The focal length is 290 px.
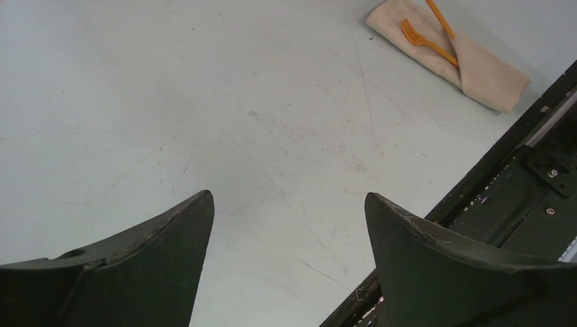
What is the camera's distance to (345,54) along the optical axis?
18.50 inches

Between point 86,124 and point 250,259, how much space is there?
303 mm

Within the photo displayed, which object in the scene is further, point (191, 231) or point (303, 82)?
point (303, 82)

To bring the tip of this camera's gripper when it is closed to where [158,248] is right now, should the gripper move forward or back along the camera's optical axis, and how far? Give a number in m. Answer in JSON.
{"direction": "back", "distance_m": 0.059}

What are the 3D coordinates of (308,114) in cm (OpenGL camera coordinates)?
(2.7, 7.5, -43.1)

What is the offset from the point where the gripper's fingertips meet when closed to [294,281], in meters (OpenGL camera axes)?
(0.007, -0.123, -0.206)

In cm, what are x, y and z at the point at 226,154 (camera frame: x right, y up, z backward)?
(-8.9, 1.5, -40.7)

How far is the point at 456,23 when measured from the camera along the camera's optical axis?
498 millimetres

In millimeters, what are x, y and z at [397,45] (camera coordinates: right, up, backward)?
(171, 191, -465)

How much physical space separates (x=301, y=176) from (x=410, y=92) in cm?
21.8

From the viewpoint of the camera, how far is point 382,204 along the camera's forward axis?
12.1 cm

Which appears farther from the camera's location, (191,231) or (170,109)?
(170,109)

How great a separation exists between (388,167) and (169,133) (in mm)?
313

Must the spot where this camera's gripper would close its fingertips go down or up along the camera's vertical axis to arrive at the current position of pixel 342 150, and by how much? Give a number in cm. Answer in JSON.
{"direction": "up", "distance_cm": 3.9}

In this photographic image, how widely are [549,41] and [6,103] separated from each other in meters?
0.86

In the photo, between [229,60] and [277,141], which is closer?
[277,141]

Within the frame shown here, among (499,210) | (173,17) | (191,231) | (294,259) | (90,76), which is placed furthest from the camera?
(173,17)

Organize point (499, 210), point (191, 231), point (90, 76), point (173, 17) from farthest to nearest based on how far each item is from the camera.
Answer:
point (173, 17) > point (90, 76) > point (499, 210) > point (191, 231)

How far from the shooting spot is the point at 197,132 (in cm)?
41.6

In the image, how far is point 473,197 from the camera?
398 millimetres

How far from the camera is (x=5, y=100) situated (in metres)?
0.42

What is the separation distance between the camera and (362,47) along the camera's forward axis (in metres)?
0.48

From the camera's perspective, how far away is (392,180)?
15.80 inches

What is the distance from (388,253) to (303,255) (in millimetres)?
265

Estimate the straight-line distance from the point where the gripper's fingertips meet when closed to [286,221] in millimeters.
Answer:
236

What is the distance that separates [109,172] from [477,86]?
0.54 meters

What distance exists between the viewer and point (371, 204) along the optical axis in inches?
5.39
